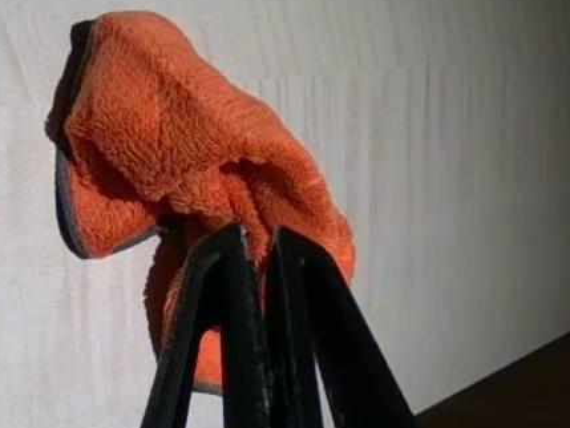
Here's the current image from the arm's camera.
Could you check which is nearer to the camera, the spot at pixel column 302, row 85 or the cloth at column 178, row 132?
the cloth at column 178, row 132
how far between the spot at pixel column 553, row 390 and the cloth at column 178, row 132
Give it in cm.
67.1 centimeters
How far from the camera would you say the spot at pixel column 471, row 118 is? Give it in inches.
22.7 inches
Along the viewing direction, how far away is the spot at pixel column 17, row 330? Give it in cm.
32.2 centimeters
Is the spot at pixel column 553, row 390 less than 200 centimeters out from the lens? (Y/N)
Y
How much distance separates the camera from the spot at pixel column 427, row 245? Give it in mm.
537 millimeters
